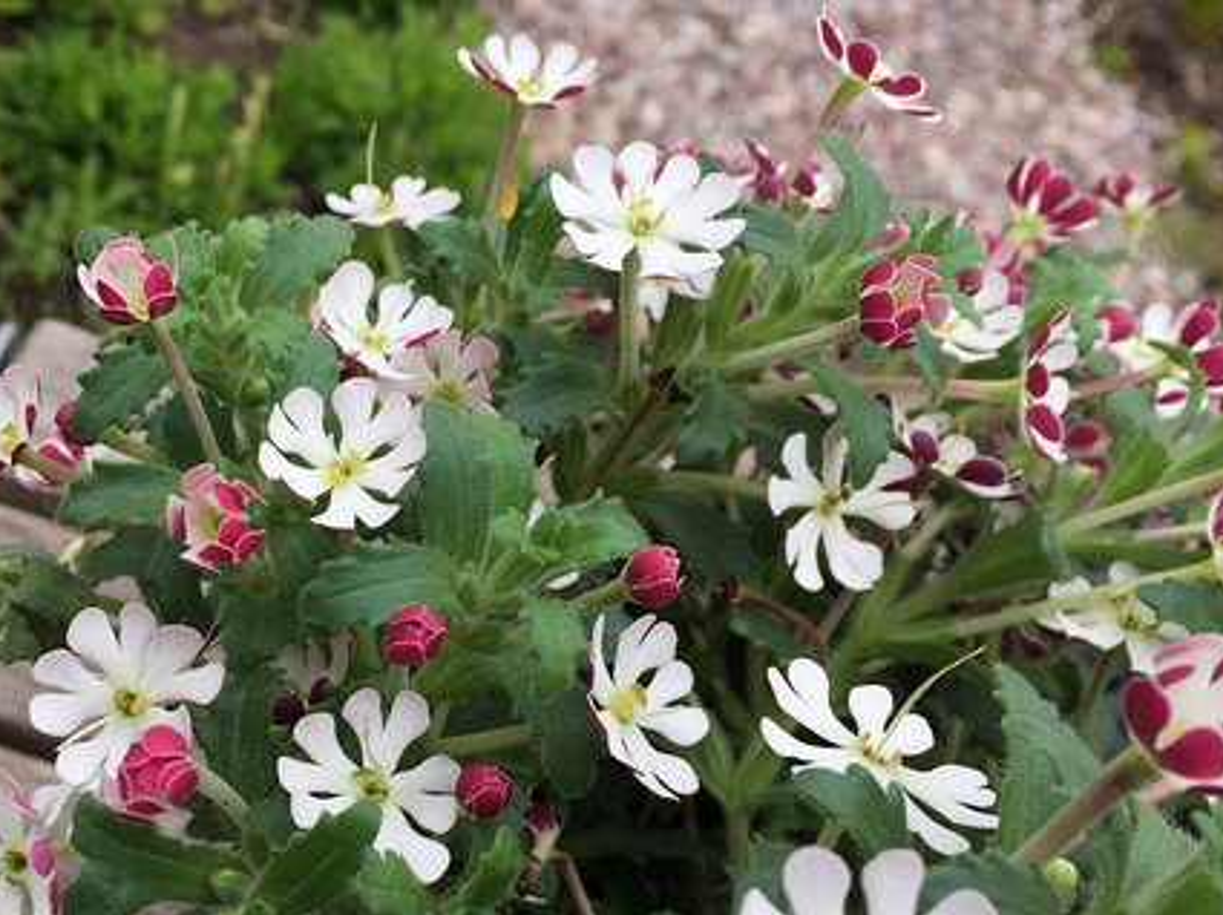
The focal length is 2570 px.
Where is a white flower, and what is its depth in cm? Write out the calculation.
Position in the image: (879, 752)
Edge pixels: (766, 677), (994, 827)
Size in the image = √((994 - 766)² + (827 - 677)²) = 273 px
Physical size ≈ 3.3 cm
Distance = focal length · physical size / size in the image = 2570 · 3.3 / 273 = 31.1 cm
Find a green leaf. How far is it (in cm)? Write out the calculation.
Position in the image: (1034, 761)
Edge pixels: (1023, 677), (1037, 827)
Size in the image = √((1037 - 1023)² + (827 - 677)²) = 151 px
Physical size ≈ 1.8 cm
Distance = focal length · physical size / size in the image = 2570 · 1.8 / 151 = 30.6 cm
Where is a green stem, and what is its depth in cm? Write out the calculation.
Position in the image: (1089, 807)
Edge pixels: (1017, 864), (1146, 755)
Size in the image = √((1146 - 1017)² + (864 - 755)²) = 169 px
Physical size ≈ 1.8 cm
Distance = focal length · physical size / size in the image = 2570 · 1.8 / 169 = 27.4 cm
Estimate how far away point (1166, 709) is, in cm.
25.7
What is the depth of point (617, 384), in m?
0.357
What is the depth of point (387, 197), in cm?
36.8
